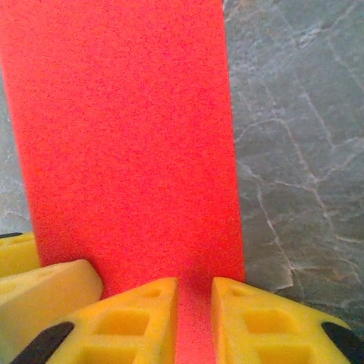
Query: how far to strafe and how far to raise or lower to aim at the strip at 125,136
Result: 2.4 cm to the left and 4.3 cm up.
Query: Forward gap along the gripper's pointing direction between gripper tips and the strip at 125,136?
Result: Estimated 2.5 cm.
